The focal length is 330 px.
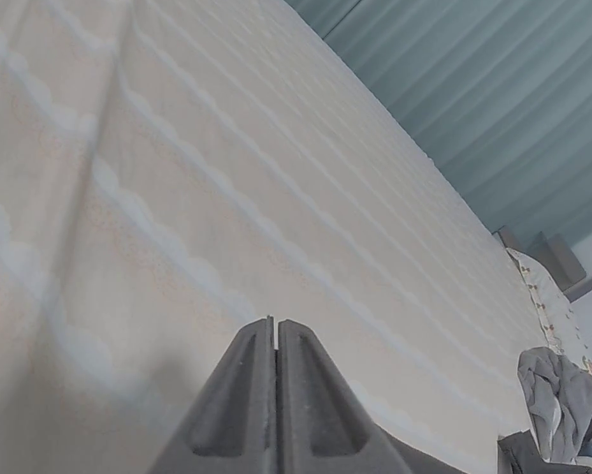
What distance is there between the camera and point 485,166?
53.91 inches

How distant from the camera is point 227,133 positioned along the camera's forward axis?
28.8 centimetres

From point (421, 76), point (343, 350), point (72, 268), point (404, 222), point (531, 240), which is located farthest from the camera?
point (531, 240)

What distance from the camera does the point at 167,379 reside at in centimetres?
15.4

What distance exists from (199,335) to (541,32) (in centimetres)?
152.6

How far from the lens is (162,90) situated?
248 millimetres

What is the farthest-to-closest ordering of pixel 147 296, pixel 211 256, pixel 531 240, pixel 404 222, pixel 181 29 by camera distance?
pixel 531 240
pixel 404 222
pixel 181 29
pixel 211 256
pixel 147 296

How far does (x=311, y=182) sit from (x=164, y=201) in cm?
19.0

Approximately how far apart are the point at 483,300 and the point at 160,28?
714mm

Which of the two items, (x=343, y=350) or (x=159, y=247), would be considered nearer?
(x=159, y=247)

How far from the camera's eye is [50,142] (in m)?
0.153

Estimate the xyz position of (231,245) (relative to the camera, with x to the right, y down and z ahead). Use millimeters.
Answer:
(-44, 7, 228)

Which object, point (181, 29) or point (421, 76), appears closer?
point (181, 29)

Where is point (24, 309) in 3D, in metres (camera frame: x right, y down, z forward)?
(-0.111, 0.036, 0.114)

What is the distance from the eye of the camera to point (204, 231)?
21.6cm

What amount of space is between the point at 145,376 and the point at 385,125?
84.9cm

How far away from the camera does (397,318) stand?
34.3 centimetres

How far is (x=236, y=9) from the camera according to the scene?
51.5 centimetres

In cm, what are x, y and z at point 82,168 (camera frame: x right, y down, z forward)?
(-11.8, -3.4, 15.9)

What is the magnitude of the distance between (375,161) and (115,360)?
52.9 cm

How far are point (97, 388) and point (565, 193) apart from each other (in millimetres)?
1895

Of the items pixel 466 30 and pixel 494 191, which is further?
pixel 494 191

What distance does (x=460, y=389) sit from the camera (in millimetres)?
364
